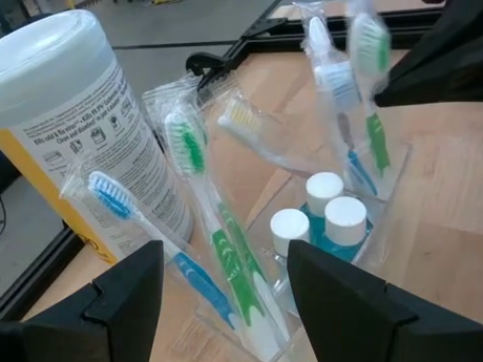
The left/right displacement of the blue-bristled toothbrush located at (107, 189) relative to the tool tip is 5 centimeters left.
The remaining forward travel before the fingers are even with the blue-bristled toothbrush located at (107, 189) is 6 centimeters.
